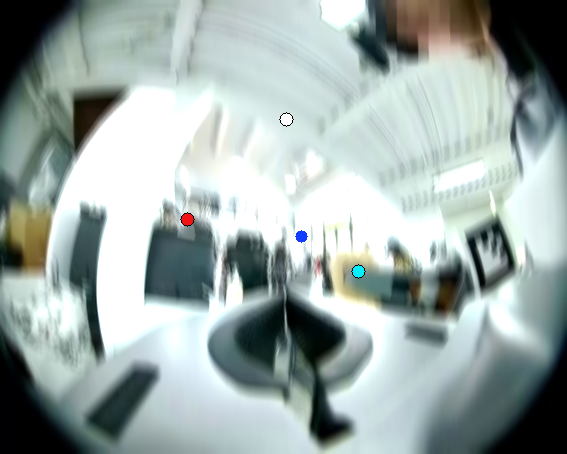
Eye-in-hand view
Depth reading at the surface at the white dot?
The picture puts the surface at the white dot at a depth of 4.4ft.
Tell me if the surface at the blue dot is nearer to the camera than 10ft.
No
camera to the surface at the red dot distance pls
The surface at the red dot appears at a camera distance of 3.5ft.
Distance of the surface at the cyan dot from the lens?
Along the camera's viewing axis, the surface at the cyan dot is 0.4ft out.
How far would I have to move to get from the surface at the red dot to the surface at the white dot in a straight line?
The surface at the white dot lies at a distance from the surface at the red dot of about 5.0ft.
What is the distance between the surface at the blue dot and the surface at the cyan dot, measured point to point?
The estimated distance from the surface at the cyan dot to the surface at the blue dot is 24.8ft.
